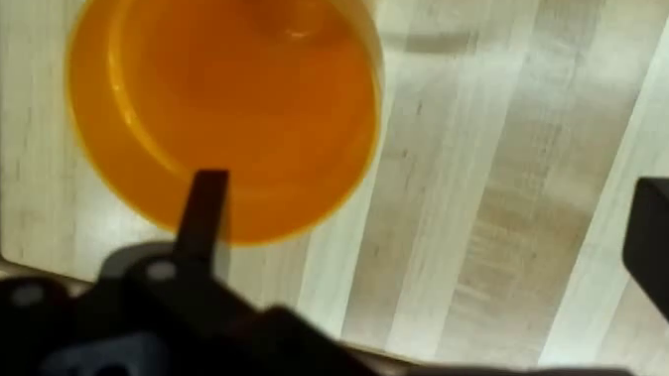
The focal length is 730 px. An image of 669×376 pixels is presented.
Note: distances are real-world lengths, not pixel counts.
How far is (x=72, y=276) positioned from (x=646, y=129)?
1.054ft

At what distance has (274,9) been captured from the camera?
32.2cm

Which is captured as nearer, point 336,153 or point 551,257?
point 336,153

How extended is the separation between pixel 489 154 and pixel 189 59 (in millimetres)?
156

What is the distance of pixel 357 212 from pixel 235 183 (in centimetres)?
14.3

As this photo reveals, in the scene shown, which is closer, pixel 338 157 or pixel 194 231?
pixel 194 231

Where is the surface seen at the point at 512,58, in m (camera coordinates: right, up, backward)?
(0.080, 0.059, -0.327)

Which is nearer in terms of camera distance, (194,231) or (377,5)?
(194,231)

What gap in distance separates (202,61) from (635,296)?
0.247 meters

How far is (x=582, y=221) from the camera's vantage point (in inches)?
14.21

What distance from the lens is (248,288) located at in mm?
408

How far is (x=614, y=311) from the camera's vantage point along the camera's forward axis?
381 mm

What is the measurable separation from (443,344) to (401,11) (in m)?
0.183

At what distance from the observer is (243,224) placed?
0.224 metres

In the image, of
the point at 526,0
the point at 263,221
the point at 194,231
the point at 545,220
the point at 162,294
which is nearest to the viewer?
the point at 162,294

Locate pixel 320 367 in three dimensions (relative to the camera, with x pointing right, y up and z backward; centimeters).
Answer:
(-0.2, -2.2, -9.0)

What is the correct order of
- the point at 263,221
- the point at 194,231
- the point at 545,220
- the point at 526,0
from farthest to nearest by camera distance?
1. the point at 545,220
2. the point at 526,0
3. the point at 263,221
4. the point at 194,231

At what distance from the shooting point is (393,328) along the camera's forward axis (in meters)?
0.403

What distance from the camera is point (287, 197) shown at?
0.230 m

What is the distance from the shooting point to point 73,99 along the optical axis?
21.4 centimetres

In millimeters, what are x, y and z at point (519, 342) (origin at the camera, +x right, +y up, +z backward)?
(97, -81, -397)

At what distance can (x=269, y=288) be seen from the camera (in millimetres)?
405

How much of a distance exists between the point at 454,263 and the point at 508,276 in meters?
0.028
